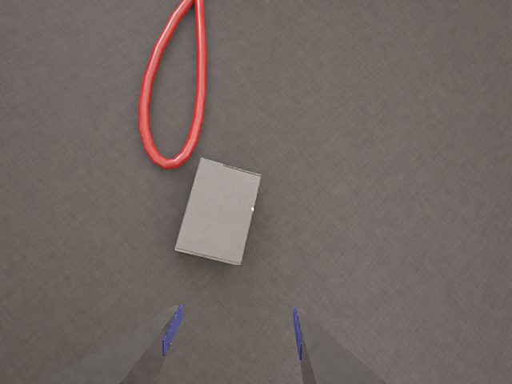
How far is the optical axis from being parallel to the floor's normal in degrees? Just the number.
18
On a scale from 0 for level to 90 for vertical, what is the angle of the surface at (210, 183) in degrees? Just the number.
0
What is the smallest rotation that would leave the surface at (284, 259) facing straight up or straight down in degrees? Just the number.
0
